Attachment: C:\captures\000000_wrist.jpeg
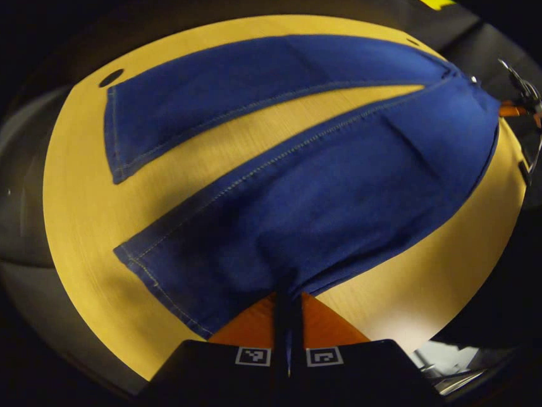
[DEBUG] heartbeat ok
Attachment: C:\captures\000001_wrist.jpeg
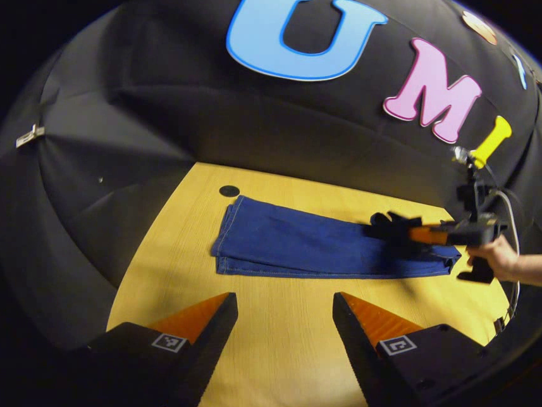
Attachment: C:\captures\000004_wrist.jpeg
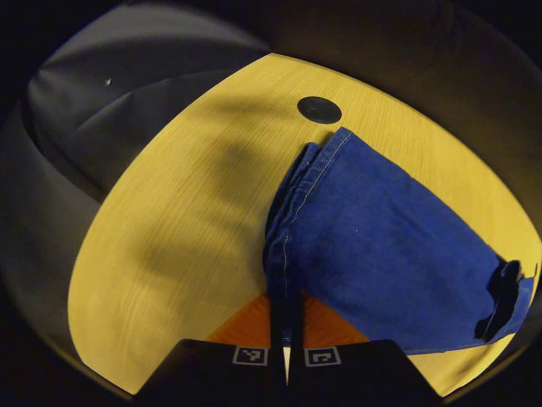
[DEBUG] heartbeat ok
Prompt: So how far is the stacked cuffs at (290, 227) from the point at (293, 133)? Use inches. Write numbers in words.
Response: five inches

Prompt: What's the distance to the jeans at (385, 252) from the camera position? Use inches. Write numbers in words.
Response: six inches

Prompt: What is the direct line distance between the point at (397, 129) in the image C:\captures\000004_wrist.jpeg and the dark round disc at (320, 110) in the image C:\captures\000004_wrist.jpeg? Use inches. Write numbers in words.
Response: five inches

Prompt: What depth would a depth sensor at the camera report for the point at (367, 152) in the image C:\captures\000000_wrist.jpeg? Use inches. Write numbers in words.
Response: seven inches

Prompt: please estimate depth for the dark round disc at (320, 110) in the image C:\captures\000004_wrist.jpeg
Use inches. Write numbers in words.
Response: nine inches

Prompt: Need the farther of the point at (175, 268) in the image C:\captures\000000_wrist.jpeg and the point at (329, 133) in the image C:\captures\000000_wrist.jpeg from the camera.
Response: the point at (329, 133) in the image C:\captures\000000_wrist.jpeg

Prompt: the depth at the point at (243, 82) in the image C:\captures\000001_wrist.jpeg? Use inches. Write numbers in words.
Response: fifteen inches

